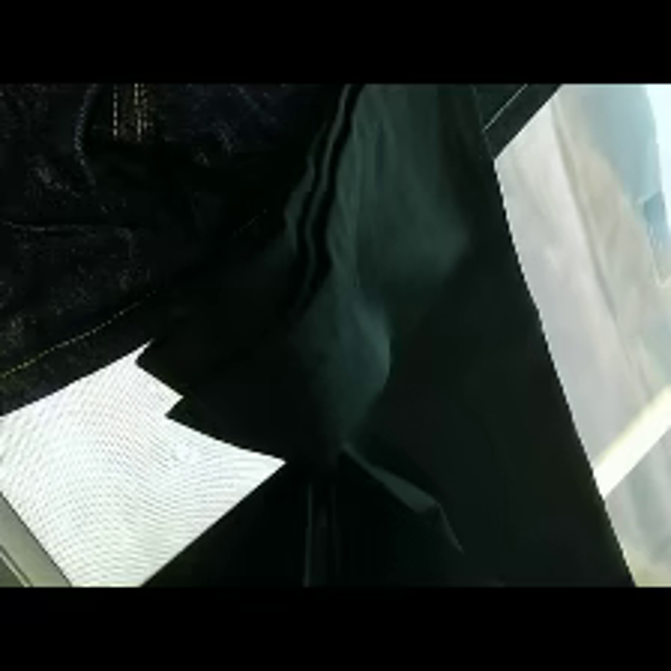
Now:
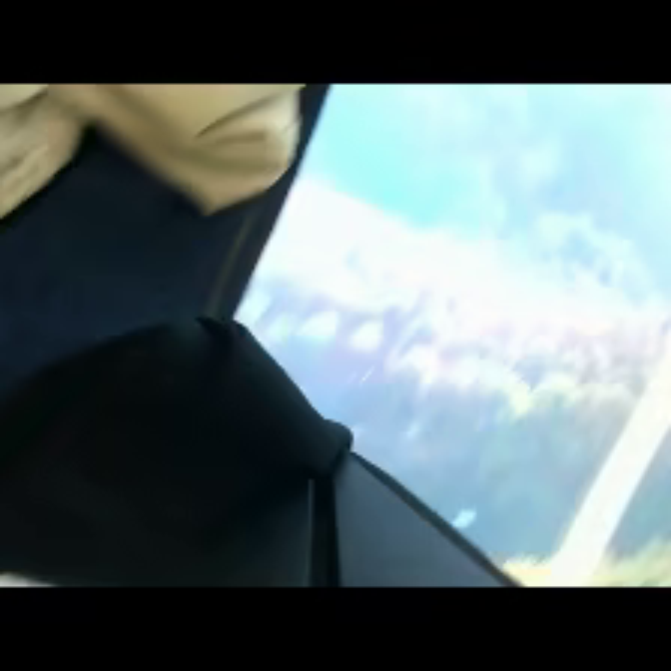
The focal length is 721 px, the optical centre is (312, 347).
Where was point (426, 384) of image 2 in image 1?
[593, 328]
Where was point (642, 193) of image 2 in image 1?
out of view
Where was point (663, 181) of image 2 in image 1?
out of view
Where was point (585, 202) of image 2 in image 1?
out of view
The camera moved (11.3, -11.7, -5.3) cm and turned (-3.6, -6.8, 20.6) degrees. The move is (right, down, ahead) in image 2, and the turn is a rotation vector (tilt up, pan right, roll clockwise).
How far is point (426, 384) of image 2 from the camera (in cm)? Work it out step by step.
Match in image 1: (593, 328)
Lens distortion: small
Corrected for the turn = (593, 328) rotated by (3.6, 6.8, -20.6) degrees = (663, 161)
Shift in x = 663 - 426 = 237 px
Pixels from centre = 663 - 312 = 351 px
Depth = (focal length × move right - pixels from centre × move ahead) / shift = (721 × 11.3 - 351 × (-5.3)) / 237 = (8147.3 - (-1860.3)) / 237 = 10007.6 / 237 = 42.2 cm
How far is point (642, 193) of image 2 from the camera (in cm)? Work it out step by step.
Match in image 1: out of view, so can't triangulate
Depth ≈ 48.8 cm
